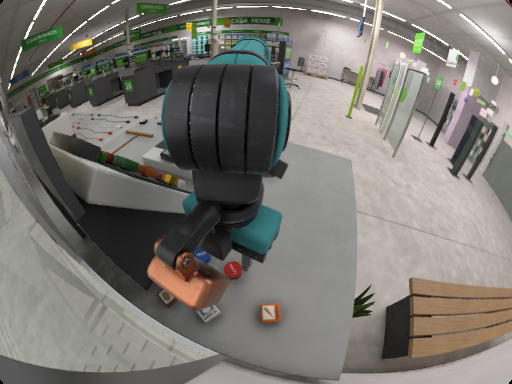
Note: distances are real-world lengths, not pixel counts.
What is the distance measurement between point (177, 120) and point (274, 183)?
0.433m

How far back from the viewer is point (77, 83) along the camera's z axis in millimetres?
4042

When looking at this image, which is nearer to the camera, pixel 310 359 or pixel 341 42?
pixel 310 359

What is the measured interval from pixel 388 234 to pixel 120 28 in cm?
1463.6

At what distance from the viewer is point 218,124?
4.00 inches

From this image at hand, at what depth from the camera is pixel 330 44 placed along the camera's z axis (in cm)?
726.1

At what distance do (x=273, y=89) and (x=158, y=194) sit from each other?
20.1 centimetres

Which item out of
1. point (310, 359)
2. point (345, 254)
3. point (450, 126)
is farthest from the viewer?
point (450, 126)

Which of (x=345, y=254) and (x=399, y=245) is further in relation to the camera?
(x=399, y=245)

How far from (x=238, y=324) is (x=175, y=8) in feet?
35.424

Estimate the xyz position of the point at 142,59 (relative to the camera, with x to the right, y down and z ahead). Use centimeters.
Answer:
(-528.1, -616.5, 627.5)

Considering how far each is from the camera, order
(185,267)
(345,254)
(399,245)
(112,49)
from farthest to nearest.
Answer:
(112,49) > (399,245) > (345,254) > (185,267)

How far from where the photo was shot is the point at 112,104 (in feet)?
13.081

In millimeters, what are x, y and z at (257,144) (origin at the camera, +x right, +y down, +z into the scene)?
(1, -27, 108)

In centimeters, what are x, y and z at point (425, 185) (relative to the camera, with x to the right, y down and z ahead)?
(260.6, -10.0, 212.3)

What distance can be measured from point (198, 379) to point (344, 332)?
0.940ft

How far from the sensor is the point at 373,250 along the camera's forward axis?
134.9 cm

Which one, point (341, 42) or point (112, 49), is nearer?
point (341, 42)

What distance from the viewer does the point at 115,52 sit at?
10494 mm

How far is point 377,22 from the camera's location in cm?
261.1

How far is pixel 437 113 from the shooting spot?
5.997 meters

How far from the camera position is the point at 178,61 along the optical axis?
4.114m

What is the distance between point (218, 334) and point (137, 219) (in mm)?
220
